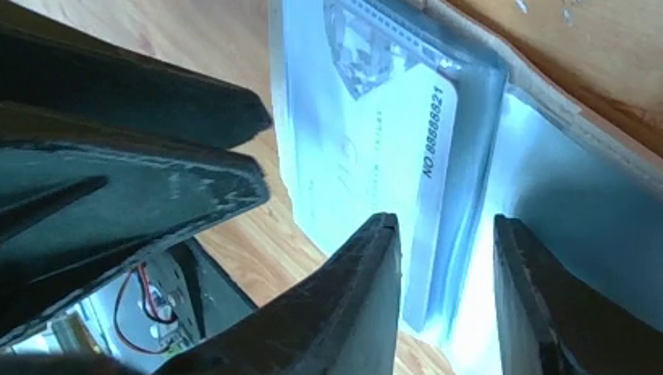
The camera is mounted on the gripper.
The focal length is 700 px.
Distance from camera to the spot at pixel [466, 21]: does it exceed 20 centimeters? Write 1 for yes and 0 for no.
0

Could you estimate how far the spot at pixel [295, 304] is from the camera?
9.7 centimeters

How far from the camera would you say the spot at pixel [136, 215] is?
17.1 centimeters

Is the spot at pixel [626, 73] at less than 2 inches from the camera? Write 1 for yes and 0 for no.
0

